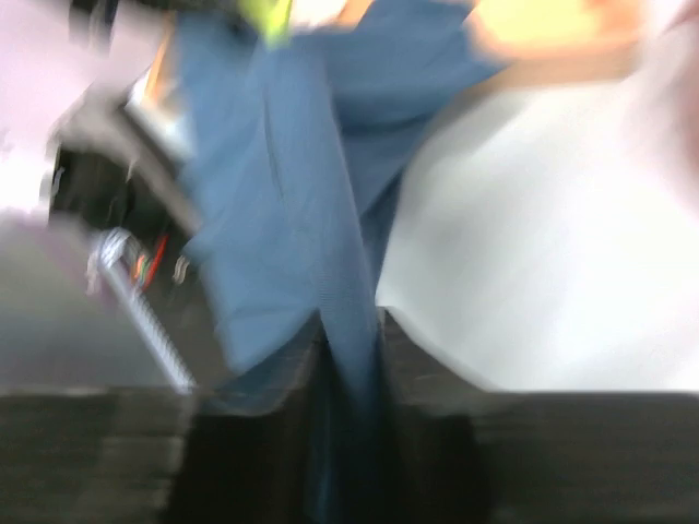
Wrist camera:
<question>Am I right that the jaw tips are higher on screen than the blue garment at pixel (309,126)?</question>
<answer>no</answer>
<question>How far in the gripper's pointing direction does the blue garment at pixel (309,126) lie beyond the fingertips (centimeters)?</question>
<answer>2.3 centimeters</answer>
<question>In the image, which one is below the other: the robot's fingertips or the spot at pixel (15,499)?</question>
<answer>the spot at pixel (15,499)</answer>
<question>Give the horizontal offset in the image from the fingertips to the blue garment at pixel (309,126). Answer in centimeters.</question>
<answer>1.1 centimeters to the left</answer>
